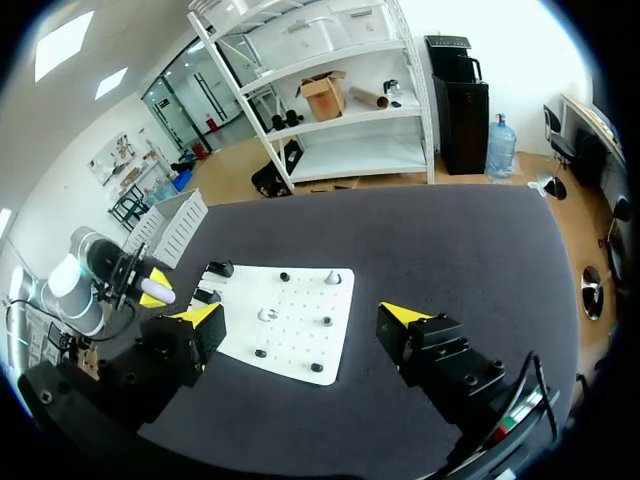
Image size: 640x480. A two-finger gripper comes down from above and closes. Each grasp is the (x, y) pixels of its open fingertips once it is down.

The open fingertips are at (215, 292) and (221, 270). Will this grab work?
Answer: No

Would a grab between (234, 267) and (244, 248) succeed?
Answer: No

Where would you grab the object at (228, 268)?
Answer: [[219, 288], [229, 256]]

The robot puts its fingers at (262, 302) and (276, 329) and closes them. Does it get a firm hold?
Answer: Yes

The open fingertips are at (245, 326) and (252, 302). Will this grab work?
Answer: No

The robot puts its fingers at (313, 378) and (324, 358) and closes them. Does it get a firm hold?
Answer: Yes

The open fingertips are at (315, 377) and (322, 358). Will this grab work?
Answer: Yes

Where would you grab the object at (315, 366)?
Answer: [[313, 380], [322, 355]]

